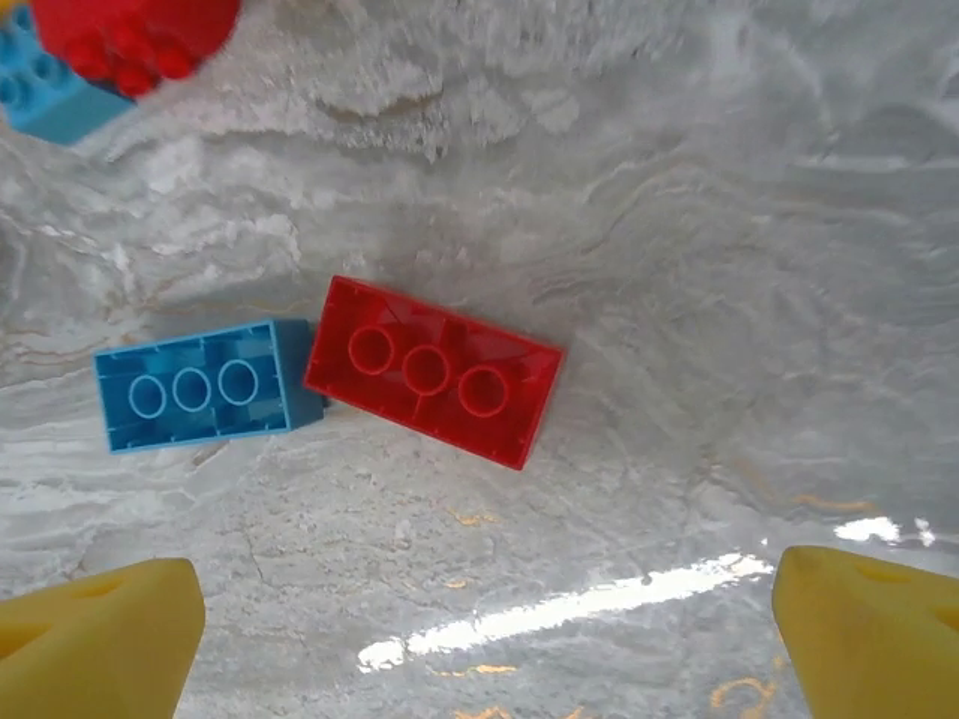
Q1. One person says the loose red brick at 430,372 is left of the blue brick at 192,387 in the camera view; another says right. Which word did the correct person use: left or right?
A1. Right.

Q2. If a robot misplaced the blue brick at 192,387 onto the loose red brick at 430,372's location, which direction in the image fixes it, right or left?
A2. Left.

